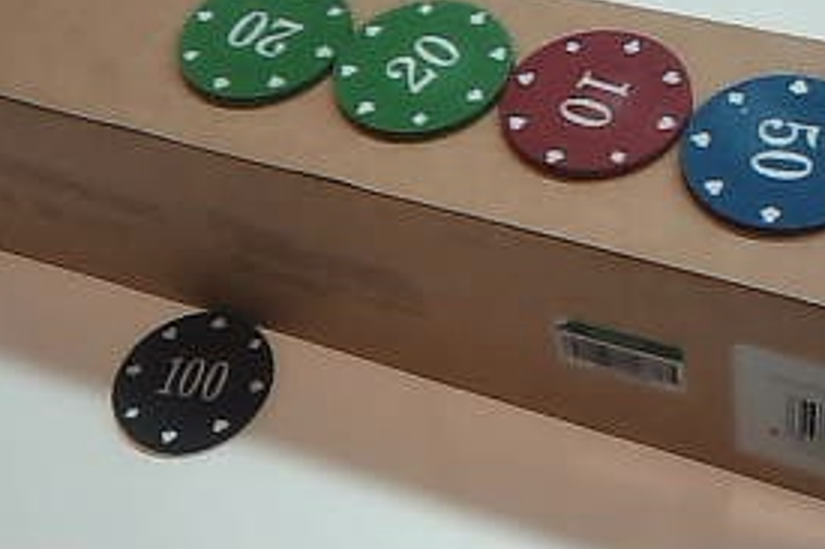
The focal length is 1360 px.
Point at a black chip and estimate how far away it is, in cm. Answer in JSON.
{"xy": [193, 376], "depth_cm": 32.5}
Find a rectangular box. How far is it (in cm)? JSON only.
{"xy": [460, 259], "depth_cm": 27.1}
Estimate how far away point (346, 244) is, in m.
0.285
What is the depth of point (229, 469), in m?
0.310
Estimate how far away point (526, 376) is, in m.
0.297
